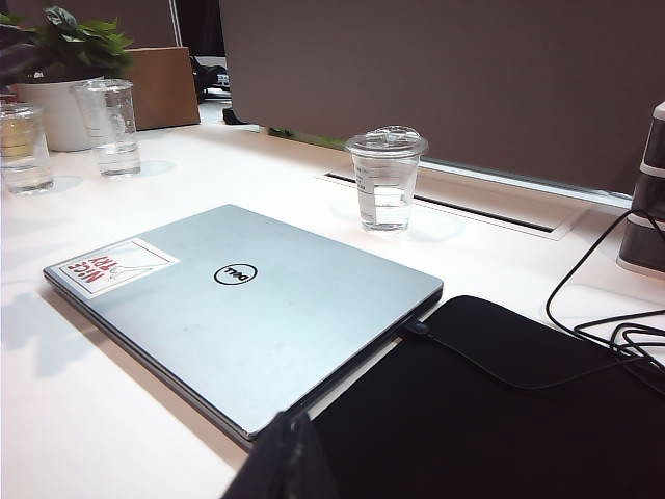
**How far left or right of the fingertips is the laptop?
Options: right: 7 cm | left: 7 cm**
left: 7 cm

**How far left or right of the fingertips is the cup at pixel (387, 153)?
Options: left: 5 cm | right: 5 cm**
right: 5 cm

**How much more must the gripper move forward for its fingers to be level with the laptop?
Options: 42 cm | 24 cm**
24 cm

**How deep is the cup at pixel (387, 153) relative to the fingertips, in the gripper's pointing direction?
Options: 43 cm | 76 cm**
43 cm

